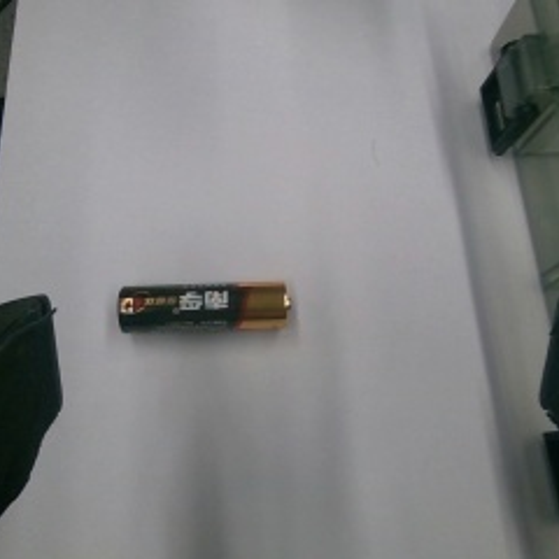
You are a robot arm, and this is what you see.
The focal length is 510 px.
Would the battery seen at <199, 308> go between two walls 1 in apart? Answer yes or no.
Yes
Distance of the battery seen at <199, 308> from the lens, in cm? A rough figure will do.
The z-distance from the camera to the battery seen at <199, 308> is 14 cm.
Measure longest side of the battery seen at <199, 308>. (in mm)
The estimate for the length of the battery seen at <199, 308> is 49 mm.
